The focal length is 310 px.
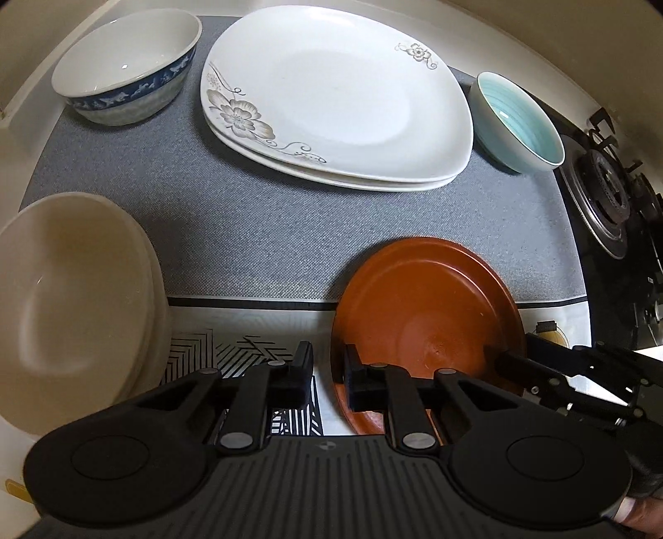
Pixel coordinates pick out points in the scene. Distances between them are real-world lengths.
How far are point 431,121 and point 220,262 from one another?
0.200 m

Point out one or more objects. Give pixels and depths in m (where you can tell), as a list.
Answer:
- blue-patterned bowl (124, 66): 0.175 m
- grey mat (249, 232): 0.178 m
- black gas stove (613, 207)
- teal bowl (518, 122): 0.270 m
- brown-red plate (427, 324): 0.184 m
- patterned cloth (249, 357)

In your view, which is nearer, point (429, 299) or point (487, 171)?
point (429, 299)

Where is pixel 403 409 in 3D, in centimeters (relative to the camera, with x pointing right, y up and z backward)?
(1.9, -3.4, -7.4)

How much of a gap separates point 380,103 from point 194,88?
154 millimetres

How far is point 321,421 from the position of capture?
0.155 m

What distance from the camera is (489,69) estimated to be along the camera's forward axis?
0.342 meters

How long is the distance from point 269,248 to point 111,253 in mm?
90

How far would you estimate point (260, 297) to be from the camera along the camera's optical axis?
0.169 meters

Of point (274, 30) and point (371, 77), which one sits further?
point (371, 77)

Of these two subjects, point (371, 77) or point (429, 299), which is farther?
point (371, 77)

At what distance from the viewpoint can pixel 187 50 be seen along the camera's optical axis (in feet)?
0.461

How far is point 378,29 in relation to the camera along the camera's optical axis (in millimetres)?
224

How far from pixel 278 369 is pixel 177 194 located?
13.3 centimetres

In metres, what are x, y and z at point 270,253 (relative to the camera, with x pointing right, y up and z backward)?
(-0.034, 0.014, -0.178)

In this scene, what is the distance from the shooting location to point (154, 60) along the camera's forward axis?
0.178m

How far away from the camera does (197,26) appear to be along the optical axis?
14.8 centimetres

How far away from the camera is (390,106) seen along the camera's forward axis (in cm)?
23.3
